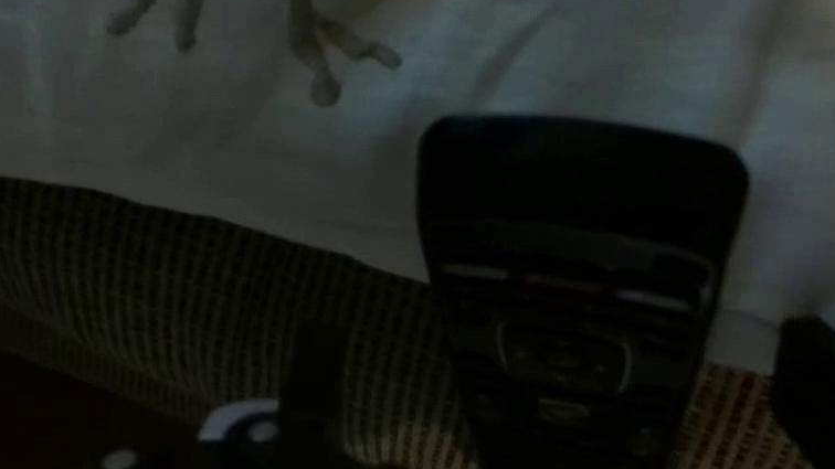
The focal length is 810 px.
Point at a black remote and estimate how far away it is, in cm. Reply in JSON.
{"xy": [579, 212], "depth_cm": 13.1}
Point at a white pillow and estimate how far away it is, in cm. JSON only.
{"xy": [810, 8], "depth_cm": 15.1}
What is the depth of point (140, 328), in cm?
27.3
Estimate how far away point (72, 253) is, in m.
0.266
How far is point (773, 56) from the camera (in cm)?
15.0
